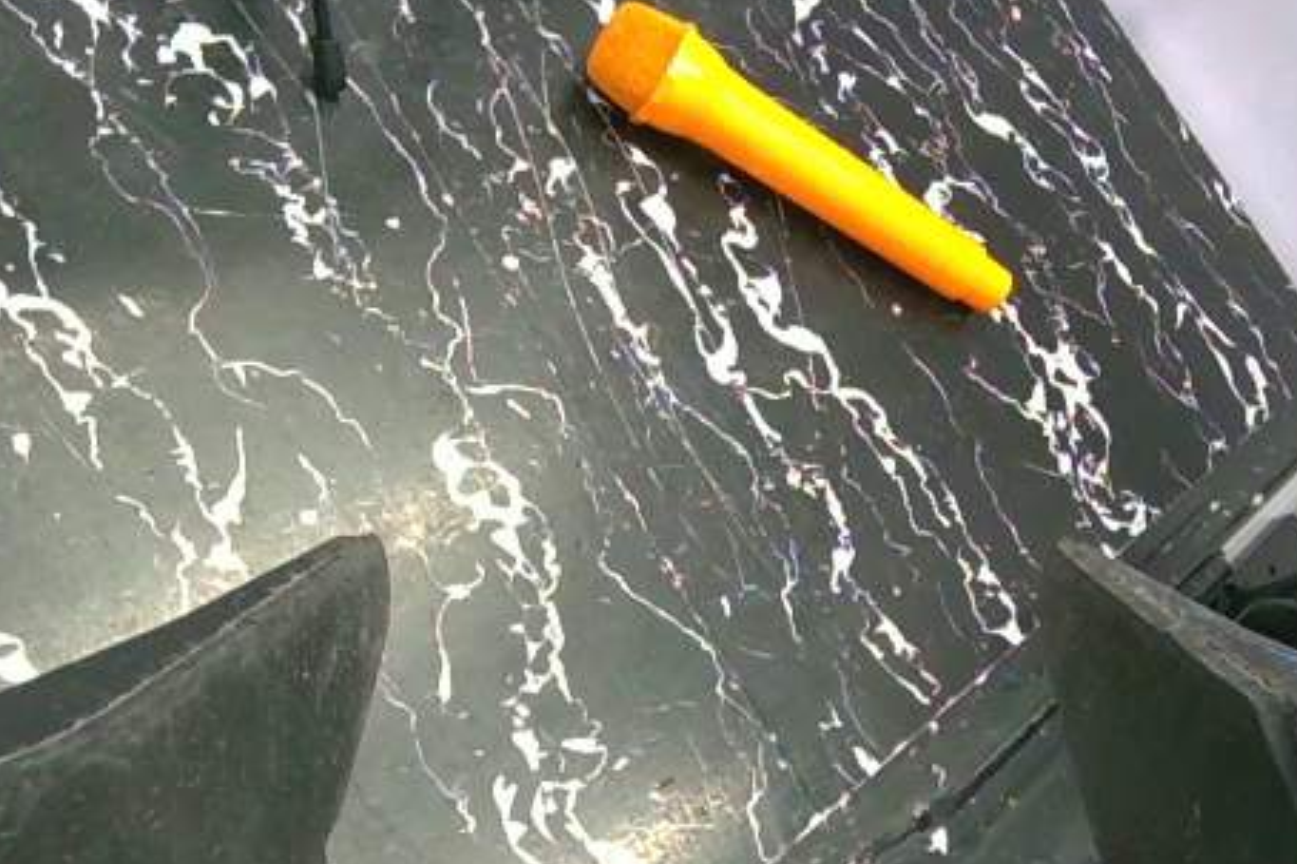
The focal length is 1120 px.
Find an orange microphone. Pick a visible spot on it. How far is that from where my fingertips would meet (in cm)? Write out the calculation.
Where the fingertips would meet: pixel (711, 568), depth: about 14.9 cm
Orange microphone: pixel (654, 64), depth: about 48.2 cm
Forward = object depth - fingertip depth = 48.2 - 14.9 = 33.3 cm
Right of the fingertips: about -2.9 cm
Down from the fingertips: about -17.7 cm
Straight-line distance = sqrt(forward^2 + right^2 + down^2) = sqrt(33.3^2 + (-2.9)^2 + (-17.7)^2) = 37.8 cm
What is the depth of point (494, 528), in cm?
41.7
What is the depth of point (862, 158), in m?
0.58
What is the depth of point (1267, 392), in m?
0.68
